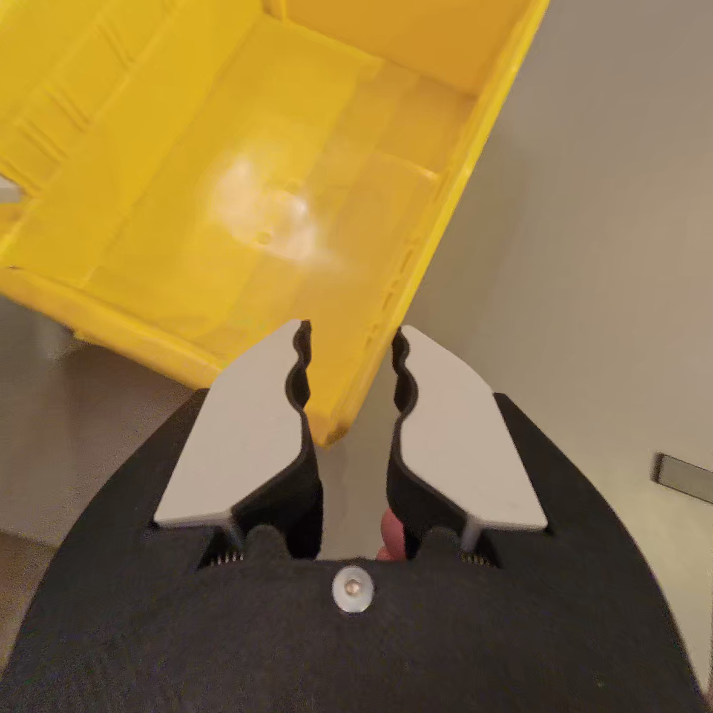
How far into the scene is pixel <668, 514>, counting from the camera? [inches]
8.4 in.
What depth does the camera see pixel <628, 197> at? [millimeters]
254 mm.
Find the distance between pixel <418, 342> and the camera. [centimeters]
11.3 cm.
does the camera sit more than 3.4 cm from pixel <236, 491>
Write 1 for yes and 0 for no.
1
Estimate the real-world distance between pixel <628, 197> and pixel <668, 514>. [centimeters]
21.7 cm.
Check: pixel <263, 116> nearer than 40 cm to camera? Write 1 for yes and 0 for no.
1
